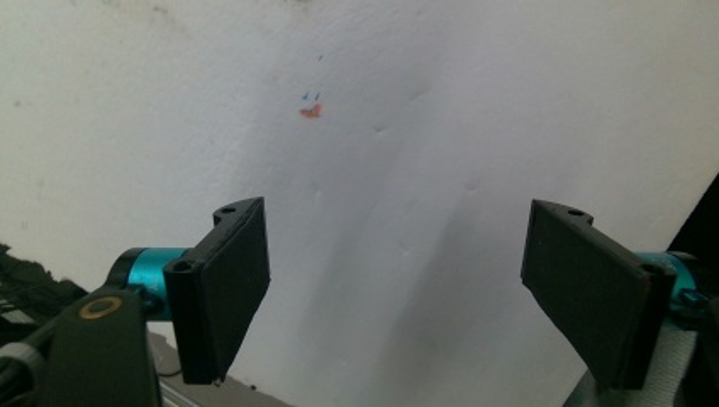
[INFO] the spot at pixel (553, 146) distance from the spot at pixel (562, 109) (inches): 0.5
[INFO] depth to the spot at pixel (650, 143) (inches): 5.2
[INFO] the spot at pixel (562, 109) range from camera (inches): 5.4
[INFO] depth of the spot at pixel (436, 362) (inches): 6.4
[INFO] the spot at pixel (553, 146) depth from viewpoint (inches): 5.5
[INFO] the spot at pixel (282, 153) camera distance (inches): 6.4
